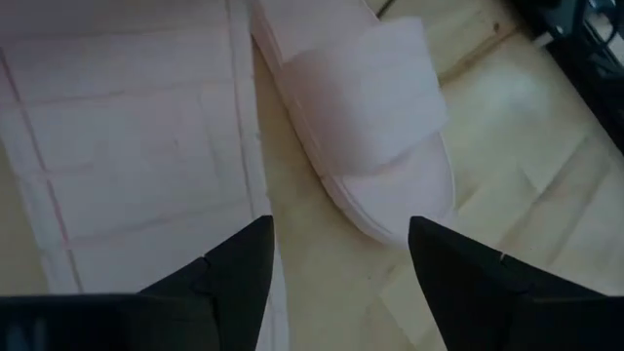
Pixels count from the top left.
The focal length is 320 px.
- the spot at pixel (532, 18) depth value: 0.358 m
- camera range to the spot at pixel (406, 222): 0.195 m
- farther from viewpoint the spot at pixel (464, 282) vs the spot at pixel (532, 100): the spot at pixel (532, 100)
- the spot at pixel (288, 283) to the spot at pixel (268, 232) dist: 0.105 m
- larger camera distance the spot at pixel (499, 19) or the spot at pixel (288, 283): the spot at pixel (499, 19)
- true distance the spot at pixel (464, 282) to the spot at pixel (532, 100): 0.362 m
